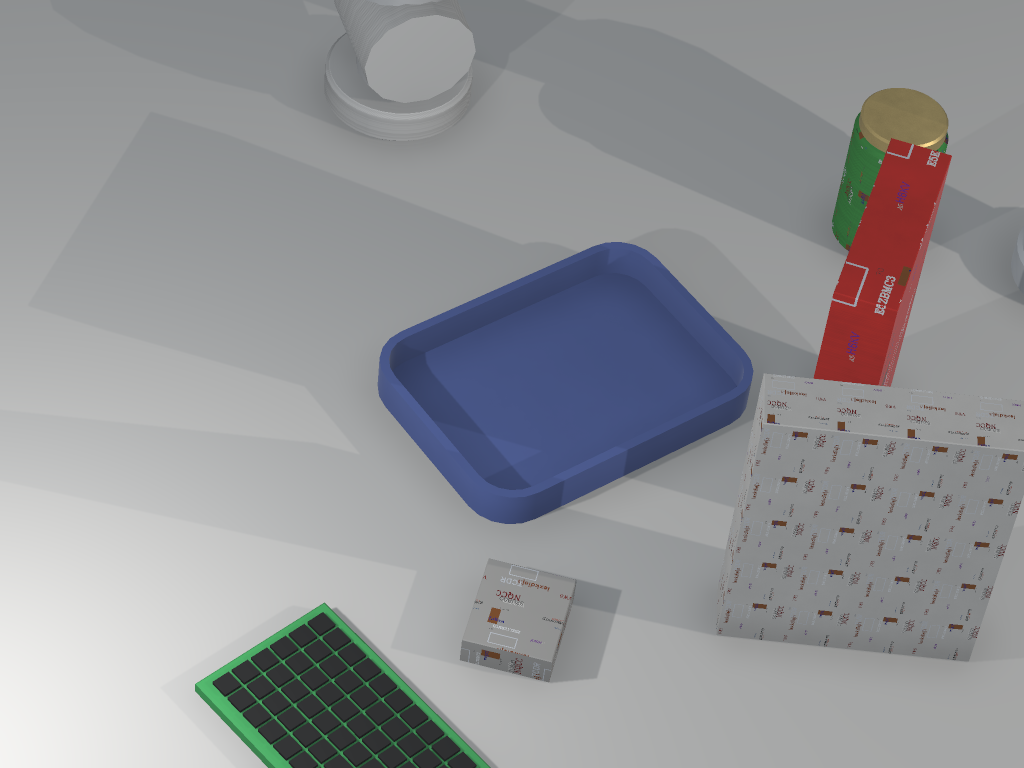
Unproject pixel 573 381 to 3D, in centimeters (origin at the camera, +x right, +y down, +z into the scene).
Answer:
(5.3, -0.2, 257.5)

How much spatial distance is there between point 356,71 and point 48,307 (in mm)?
388

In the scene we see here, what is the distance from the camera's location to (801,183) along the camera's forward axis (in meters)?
2.768

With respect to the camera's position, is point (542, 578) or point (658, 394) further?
point (658, 394)

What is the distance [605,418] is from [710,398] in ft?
0.317

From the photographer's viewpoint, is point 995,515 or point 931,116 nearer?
point 995,515

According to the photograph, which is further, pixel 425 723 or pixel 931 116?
pixel 931 116

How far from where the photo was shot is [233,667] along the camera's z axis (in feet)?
7.646

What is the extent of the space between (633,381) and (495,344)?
0.125 m

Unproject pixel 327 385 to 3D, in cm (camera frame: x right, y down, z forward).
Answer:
(-15.8, 0.1, 255.3)

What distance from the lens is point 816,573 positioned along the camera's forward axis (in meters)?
2.339

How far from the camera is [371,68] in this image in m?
2.689

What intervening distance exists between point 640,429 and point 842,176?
0.325 m

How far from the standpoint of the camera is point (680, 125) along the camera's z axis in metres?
2.807

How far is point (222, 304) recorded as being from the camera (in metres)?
2.606

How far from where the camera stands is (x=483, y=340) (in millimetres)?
2599

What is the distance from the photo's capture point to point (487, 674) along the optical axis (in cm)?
236.3
